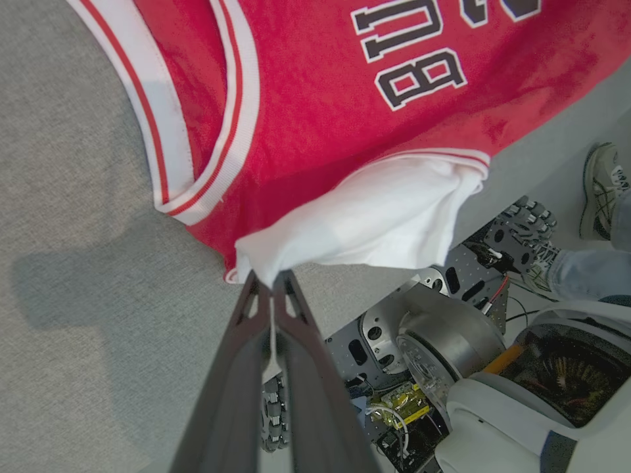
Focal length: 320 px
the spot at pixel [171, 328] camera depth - 0.196 meters
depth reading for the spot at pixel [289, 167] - 0.195 meters
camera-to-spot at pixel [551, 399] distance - 0.338 meters
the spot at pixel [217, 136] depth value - 0.175 meters
